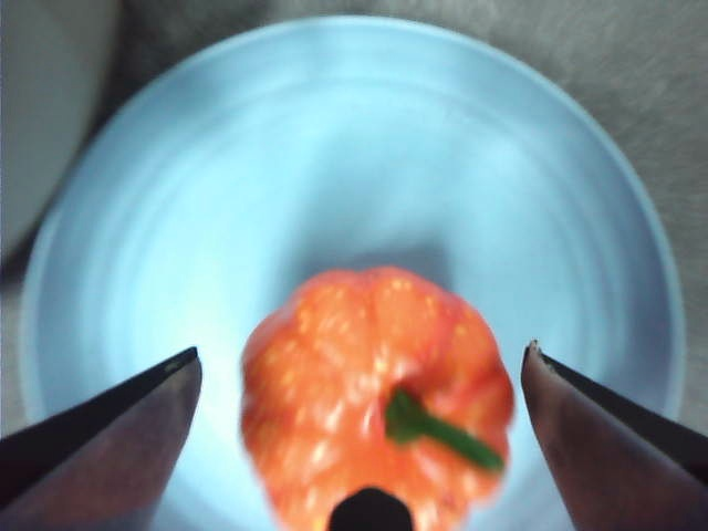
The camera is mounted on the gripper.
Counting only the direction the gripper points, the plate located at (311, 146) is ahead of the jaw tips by 0.064 m.
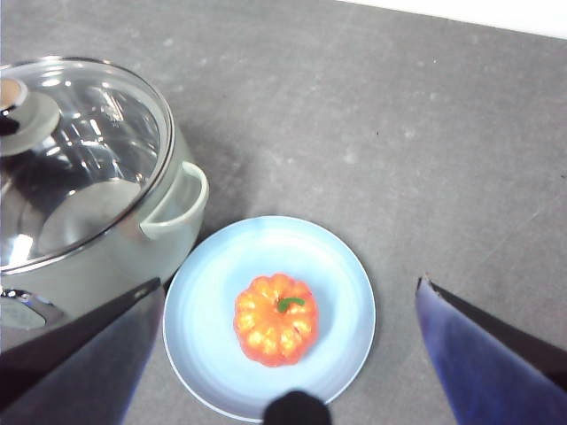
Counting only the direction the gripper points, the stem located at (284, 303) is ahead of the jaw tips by 0.169 m.
